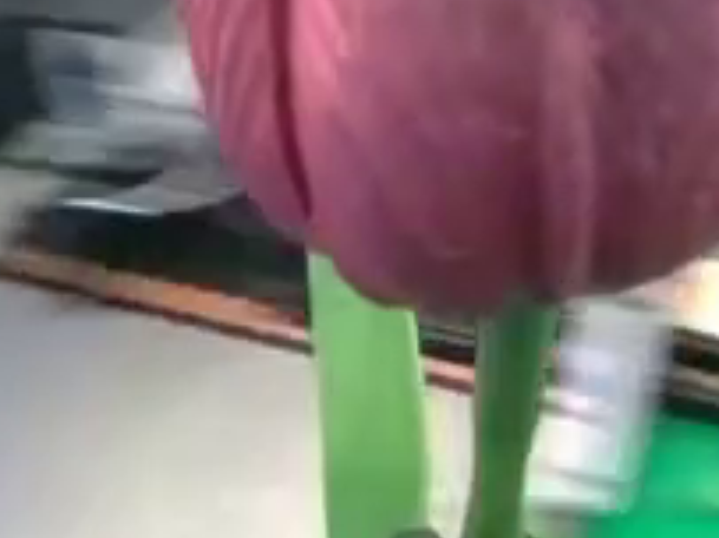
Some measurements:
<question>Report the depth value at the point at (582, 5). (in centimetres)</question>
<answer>7.3</answer>
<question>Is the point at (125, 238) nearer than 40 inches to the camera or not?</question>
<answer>no</answer>
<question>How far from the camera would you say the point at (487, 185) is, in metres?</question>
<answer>0.076</answer>
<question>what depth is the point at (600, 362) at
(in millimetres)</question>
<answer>734</answer>
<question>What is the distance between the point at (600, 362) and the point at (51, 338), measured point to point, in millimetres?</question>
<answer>1819</answer>
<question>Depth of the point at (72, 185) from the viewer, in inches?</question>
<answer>105.9</answer>
